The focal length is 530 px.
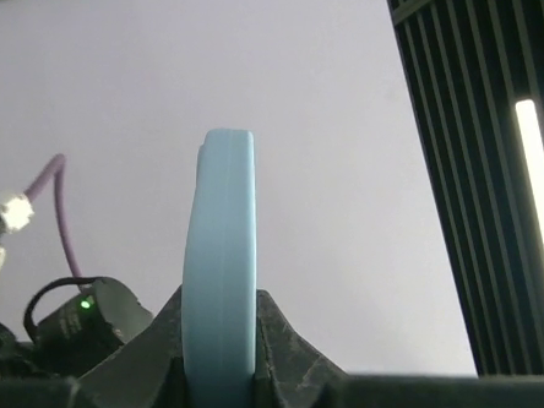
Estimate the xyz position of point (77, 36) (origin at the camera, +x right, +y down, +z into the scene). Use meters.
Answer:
(-0.317, -0.273, 0.848)

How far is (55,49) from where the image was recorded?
84.1 centimetres

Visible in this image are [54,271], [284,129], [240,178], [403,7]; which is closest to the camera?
[240,178]

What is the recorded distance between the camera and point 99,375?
3.10 inches

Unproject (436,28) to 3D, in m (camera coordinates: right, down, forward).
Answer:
(0.849, -0.909, 2.865)

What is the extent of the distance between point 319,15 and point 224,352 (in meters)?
0.930

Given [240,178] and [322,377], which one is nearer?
[322,377]

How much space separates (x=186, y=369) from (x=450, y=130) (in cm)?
312.8

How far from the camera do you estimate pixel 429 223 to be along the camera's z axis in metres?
1.005

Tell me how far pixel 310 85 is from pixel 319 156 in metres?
0.124

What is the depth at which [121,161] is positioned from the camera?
0.871 meters

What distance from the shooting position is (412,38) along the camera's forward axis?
10.256ft

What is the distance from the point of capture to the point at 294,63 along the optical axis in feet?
3.066

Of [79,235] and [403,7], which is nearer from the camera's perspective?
[79,235]

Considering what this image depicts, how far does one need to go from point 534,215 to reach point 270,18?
81.46 inches

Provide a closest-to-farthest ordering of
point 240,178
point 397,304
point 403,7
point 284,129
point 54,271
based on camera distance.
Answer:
point 240,178
point 54,271
point 284,129
point 397,304
point 403,7

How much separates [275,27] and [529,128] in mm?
1869

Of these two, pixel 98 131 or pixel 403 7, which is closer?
pixel 98 131

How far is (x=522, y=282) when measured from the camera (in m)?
2.794

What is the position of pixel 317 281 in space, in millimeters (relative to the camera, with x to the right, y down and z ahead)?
(81, 140, 958)

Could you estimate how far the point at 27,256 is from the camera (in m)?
0.838

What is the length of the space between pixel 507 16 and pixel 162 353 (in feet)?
8.794

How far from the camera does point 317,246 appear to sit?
0.956 metres
